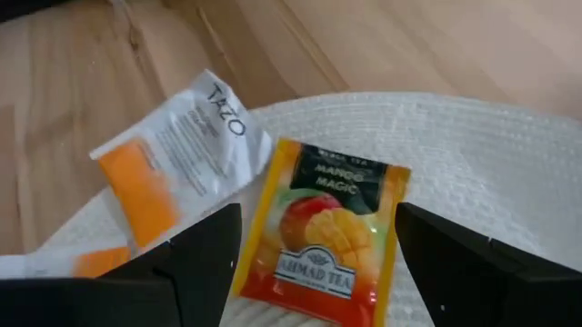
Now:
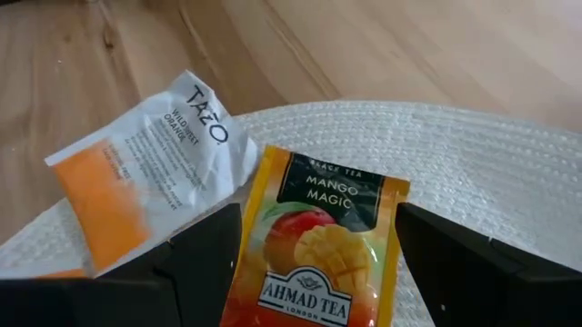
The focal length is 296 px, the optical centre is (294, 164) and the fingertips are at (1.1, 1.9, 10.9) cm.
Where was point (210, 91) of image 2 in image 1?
[228, 88]
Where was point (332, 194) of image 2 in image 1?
[339, 181]
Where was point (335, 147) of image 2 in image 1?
[343, 137]
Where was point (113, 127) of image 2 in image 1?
[144, 124]
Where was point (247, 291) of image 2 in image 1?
[265, 265]
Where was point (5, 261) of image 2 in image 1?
[65, 239]
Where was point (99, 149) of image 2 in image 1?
[134, 144]
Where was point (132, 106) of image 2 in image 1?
[159, 103]
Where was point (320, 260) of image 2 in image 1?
[327, 239]
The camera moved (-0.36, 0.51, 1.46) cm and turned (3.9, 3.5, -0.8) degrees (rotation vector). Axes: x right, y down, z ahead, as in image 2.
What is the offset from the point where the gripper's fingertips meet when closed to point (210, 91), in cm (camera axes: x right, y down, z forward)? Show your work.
Match in image 1: (228, 88)
Lens distortion: small
With the camera's turn undone = (228, 88) rotated by (-3.9, -3.5, 0.8) degrees = (211, 107)
Disparity in y = 107 − 91 = 16 px
Pixels from centre = 107 − 164 = -57 px
Depth = (focal length × move down − pixels from centre × move ahead) ÷ disparity = (296 × 0.51 − (-57) × 1.46) ÷ 16 = (150.96 − (-83.22)) ÷ 16 = 234.18 ÷ 16 = 14.6 cm
Right of the camera = (x − centre x) × depth ÷ focal length = (210 − 294) × 14.6 ÷ 296 = -4.1 cm
Down from the camera = (y − centre y) × depth ÷ focal length = (91 − 164) × 14.6 ÷ 296 = -3.6 cm
Offset = (right, down, depth) − fingertips = (-4.1, -3.6, 14.6) − (1.1, 1.9, 10.9) = (-5.2, -5.5, 3.7) cm
Is that point where the fingertips would close? no
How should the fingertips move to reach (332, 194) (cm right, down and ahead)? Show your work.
Match in image 1: (339, 181)
Lens distortion: small
With the camera's turn undone = (339, 181) rotated by (-3.9, -3.5, 0.8) degrees = (320, 202)
Disparity in x = 320 − 332 = -12 px
Pixels from centre = 320 − 294 = 26 px
Depth = (focal length × move right − pixels from centre × move ahead) ÷ disparity = (296 × (-0.36) − 26 × 1.46) ÷ (-12) = (-106.56 − 37.96) ÷ (-12) = -144.52 ÷ (-12) = 12.0 cm
Right of the camera = (x − centre x) × depth ÷ focal length = (332 − 294) × 12.0 ÷ 296 = 1.5 cm
Down from the camera = (y − centre y) × depth ÷ focal length = (194 − 164) × 12.0 ÷ 296 = 1.2 cm
Offset = (right, down, depth) − fingertips = (1.5, 1.2, 12.0) − (1.1, 1.9, 10.9) = (0.4, -0.7, 1.1) cm
Is that point where the fingertips would close? maybe
